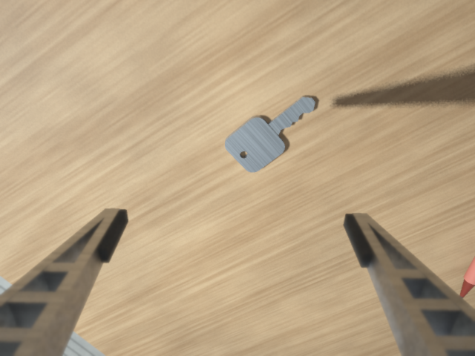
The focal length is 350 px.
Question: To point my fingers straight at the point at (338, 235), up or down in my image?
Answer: down

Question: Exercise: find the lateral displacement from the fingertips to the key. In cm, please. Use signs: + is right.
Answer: 1.3

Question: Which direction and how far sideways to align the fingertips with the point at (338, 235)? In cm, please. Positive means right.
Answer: 5.9

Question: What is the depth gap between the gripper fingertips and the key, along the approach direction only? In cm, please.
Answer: 8.0

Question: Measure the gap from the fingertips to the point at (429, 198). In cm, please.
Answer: 14.4

